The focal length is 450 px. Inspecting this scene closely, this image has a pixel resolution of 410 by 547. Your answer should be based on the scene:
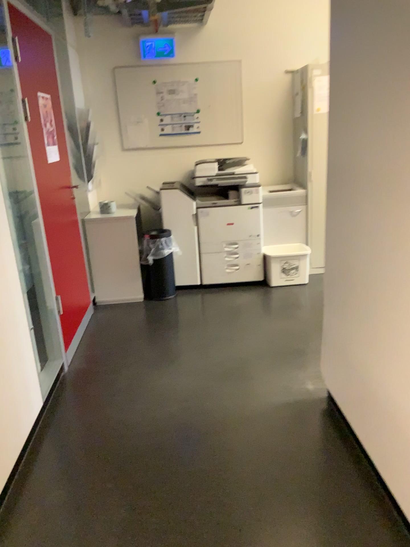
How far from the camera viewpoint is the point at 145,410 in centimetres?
241

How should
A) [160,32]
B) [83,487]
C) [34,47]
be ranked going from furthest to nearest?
[160,32], [34,47], [83,487]

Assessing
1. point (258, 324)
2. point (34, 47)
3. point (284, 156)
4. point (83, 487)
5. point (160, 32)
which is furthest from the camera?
point (284, 156)

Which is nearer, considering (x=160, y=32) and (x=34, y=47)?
(x=34, y=47)

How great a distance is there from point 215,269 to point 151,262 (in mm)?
631

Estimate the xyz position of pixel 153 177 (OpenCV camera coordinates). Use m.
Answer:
(-0.51, -0.91, 4.60)

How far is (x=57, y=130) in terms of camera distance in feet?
9.82

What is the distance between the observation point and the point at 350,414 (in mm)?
2049

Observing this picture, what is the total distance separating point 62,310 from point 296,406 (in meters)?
1.55

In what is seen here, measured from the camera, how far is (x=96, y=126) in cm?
434

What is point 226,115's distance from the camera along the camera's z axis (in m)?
4.47

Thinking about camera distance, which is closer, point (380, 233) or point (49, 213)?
point (380, 233)

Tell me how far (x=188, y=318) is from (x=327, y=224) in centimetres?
182

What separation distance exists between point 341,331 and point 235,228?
215 centimetres

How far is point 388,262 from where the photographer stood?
1577 millimetres

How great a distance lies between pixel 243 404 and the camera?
2.41 metres

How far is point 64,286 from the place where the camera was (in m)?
2.94

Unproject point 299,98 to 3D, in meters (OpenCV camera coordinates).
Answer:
(0.93, -1.66, 4.45)

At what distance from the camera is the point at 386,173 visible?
4.95ft

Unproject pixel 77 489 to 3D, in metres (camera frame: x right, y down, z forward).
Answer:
(-0.53, 0.93, 1.90)

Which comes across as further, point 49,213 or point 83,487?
point 49,213

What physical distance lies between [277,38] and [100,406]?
3689 mm

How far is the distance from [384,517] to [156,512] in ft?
2.80
